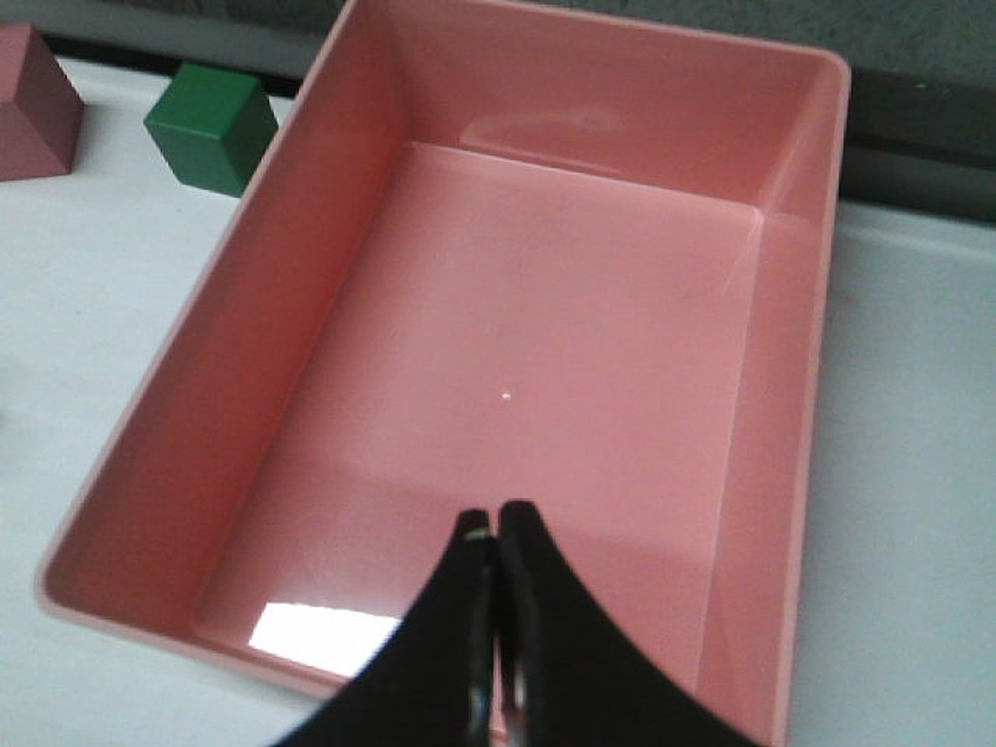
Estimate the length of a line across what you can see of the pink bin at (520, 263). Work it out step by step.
Real size ≈ 23.9 cm
Edge pixels: (180, 322), (813, 391)
Size in pixels = √((813 - 180)² + (391 - 322)²) = 637 px
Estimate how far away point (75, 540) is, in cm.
26.2
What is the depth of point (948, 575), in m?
0.344
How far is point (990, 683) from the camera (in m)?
0.323
